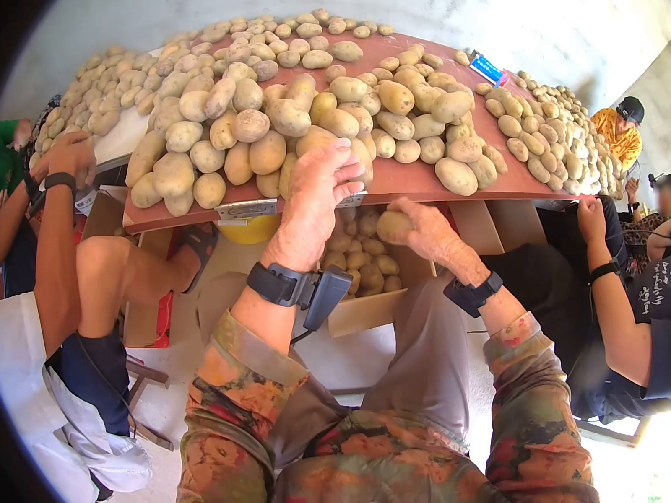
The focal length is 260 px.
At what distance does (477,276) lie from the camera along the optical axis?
29.8cm

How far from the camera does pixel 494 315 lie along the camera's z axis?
28.2 cm

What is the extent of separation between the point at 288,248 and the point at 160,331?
0.66 metres

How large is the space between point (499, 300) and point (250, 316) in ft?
0.97

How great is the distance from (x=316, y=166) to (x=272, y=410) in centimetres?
26.8

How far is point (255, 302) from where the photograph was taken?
0.763ft

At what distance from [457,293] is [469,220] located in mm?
503

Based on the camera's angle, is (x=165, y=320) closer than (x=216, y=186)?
No

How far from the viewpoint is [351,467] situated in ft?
0.68

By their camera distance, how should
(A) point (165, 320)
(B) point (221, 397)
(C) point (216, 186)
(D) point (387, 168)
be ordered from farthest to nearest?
(A) point (165, 320)
(D) point (387, 168)
(C) point (216, 186)
(B) point (221, 397)

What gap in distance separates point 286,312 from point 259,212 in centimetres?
22.2

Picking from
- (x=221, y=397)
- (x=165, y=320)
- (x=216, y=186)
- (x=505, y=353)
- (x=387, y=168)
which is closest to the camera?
(x=221, y=397)

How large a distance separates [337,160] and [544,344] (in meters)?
0.34

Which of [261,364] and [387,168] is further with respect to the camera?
[387,168]

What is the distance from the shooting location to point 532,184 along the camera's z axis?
1.803 feet

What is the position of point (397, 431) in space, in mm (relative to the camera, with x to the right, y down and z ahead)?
(82, 265, 304)

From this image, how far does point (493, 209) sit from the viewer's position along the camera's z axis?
0.83 metres

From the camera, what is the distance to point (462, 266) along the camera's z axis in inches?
12.19

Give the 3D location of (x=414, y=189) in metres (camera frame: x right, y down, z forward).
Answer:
(0.147, -0.117, 0.457)

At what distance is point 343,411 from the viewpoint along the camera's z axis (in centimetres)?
38.4

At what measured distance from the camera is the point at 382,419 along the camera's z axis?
33.8 cm

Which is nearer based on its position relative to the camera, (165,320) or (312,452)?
(312,452)

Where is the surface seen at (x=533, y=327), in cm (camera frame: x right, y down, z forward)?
(25.2, 10.2, 25.0)
